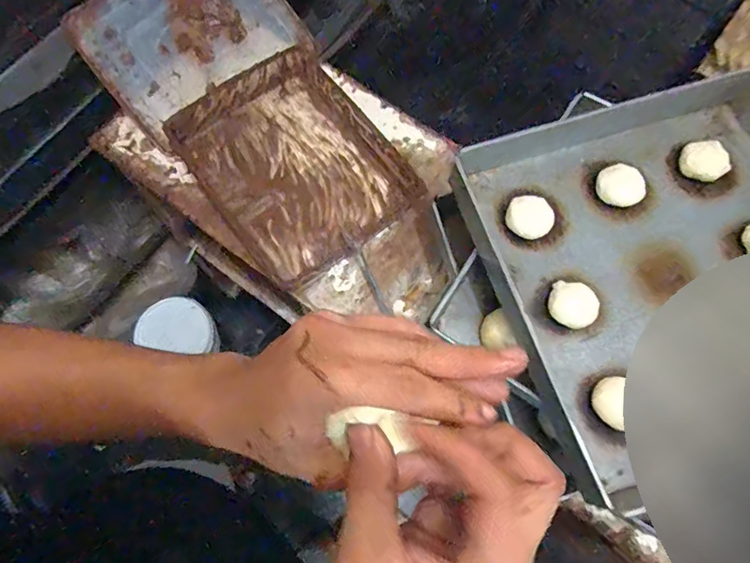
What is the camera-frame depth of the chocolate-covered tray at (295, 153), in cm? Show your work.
Opposite edges: (243, 72), (364, 242)
Actual size parallel to the image plane ≈ 35.4 cm
Apparent size = √((364 - 243)² + (242 - 72)²) = 209 px
Focal length ≈ 490 px
Depth = focal length × actual size / apparent size = 490 × 35.4 / 209 = 83.0 cm
